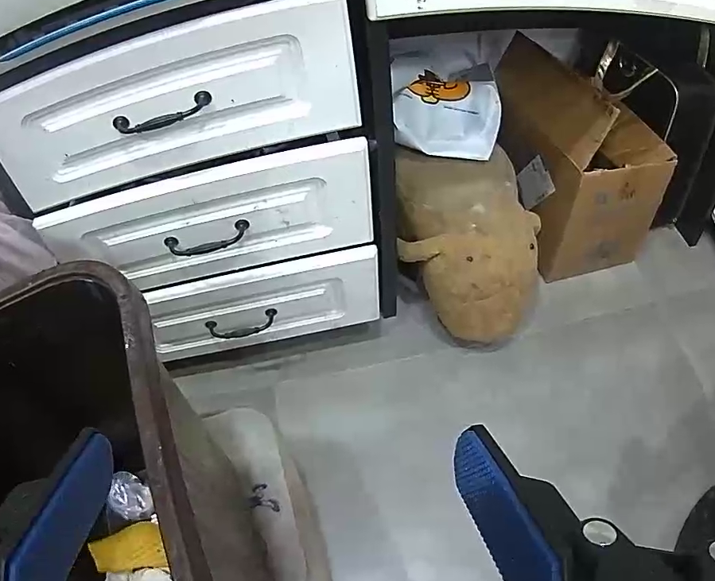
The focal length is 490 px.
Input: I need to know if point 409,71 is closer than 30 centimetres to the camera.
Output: No
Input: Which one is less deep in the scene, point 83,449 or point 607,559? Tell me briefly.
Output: Of point 83,449 and point 607,559, the shallower in depth is point 607,559.
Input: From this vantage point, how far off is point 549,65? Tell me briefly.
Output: The z-distance from the camera to point 549,65 is 75.5 centimetres.
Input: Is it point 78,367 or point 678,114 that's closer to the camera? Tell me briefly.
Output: Of point 78,367 and point 678,114, the one in front from the camera's view is point 78,367.
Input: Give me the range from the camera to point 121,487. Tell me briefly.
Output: From the viewpoint of this photo, point 121,487 is 43.8 centimetres away.
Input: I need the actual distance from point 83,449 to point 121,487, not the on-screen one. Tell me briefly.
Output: The estimated distance from point 121,487 to point 83,449 is 42.8 centimetres.
